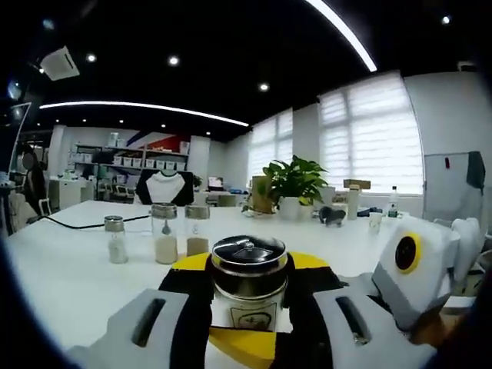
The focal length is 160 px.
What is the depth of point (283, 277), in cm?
8.3
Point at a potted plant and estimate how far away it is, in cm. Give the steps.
Location: (297, 181)
Opposite edges: (269, 193), (325, 181)
Apparent size = sqrt((325 - 269)^2 + (193 - 181)^2) = 57 px
Actual size: about 32.2 cm
Depth = focal length * actual size / apparent size = 160 * 32.2 / 57 = 90.4 cm
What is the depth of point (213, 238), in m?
0.477
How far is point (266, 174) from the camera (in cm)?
100.8
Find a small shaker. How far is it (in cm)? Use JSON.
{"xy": [197, 215], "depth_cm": 30.5}
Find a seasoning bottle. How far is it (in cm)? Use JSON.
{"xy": [163, 213], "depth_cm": 26.9}
